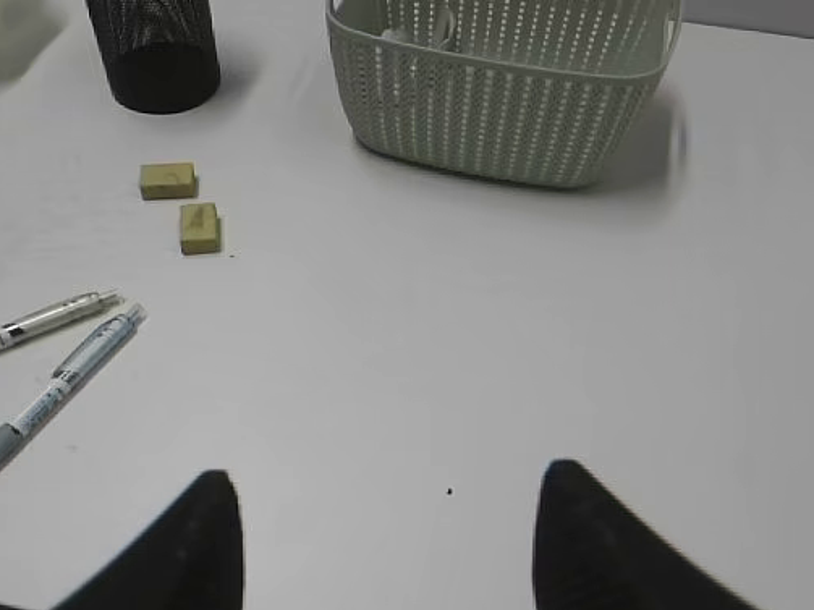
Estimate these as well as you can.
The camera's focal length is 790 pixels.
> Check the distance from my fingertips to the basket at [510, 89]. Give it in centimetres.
Around 37.6 centimetres.
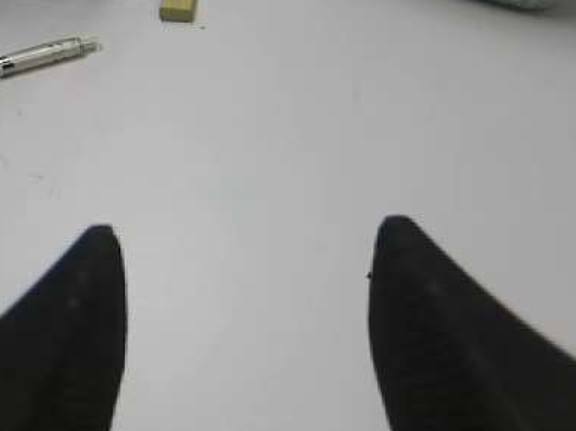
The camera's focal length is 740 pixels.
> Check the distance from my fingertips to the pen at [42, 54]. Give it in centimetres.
Around 35.4 centimetres.
